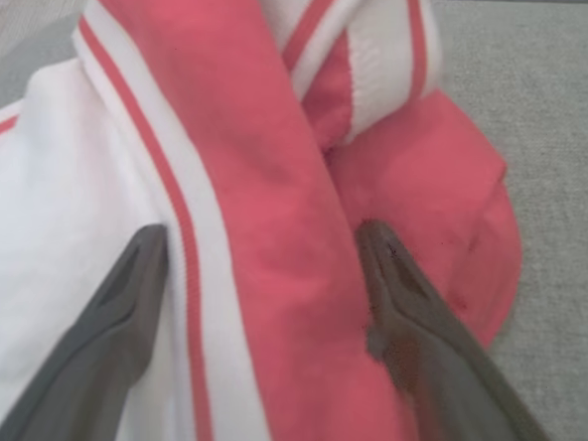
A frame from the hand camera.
Q1. Given 20 centimetres, is the point at (575, 355) nearer the camera than that? (Y/N)
A1. Y.

Q2. Check if the point at (569, 249) is closer to camera than the point at (493, 91). (Y/N)
A2. Y.

Q3. Quick one: depth of the point at (505, 13)?
A3. Approximately 18.6 centimetres.

